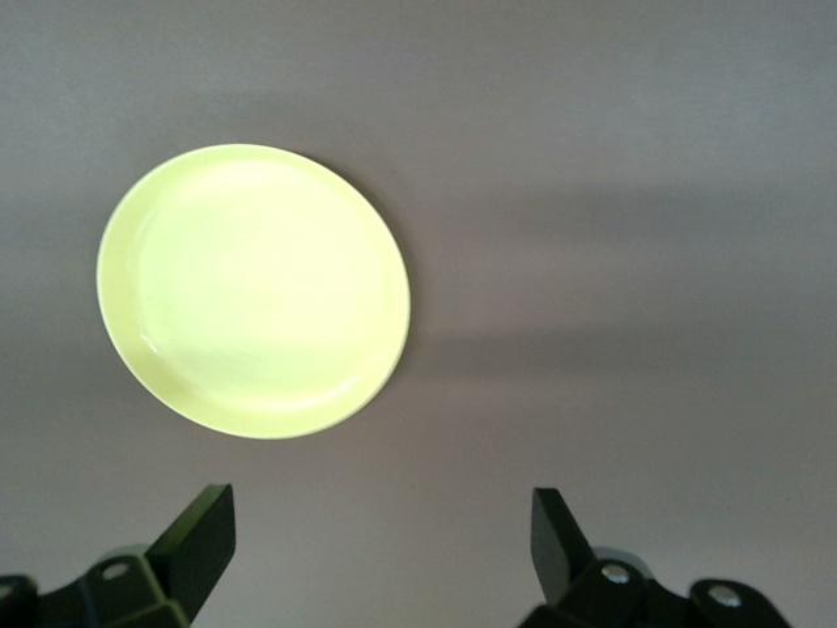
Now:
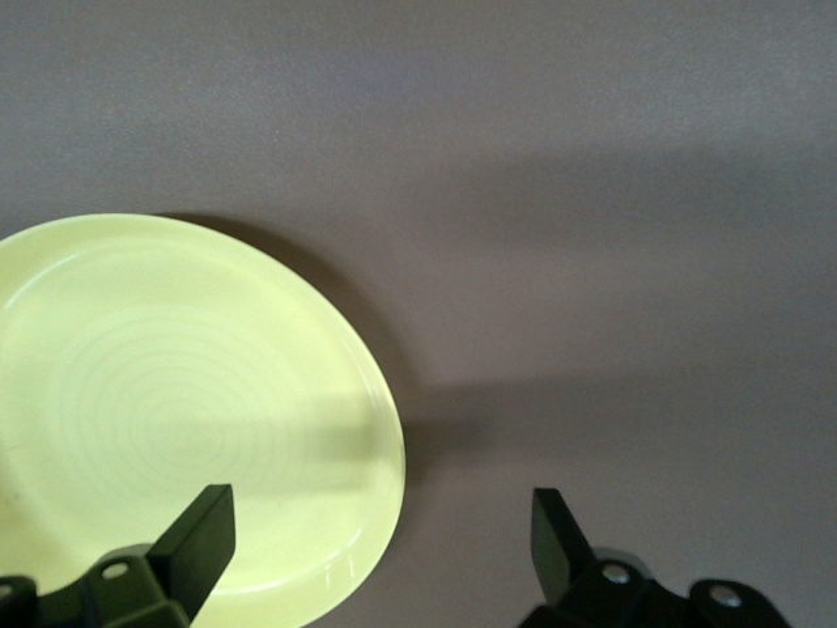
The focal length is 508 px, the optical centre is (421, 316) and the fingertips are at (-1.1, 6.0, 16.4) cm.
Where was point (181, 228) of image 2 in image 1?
[297, 159]
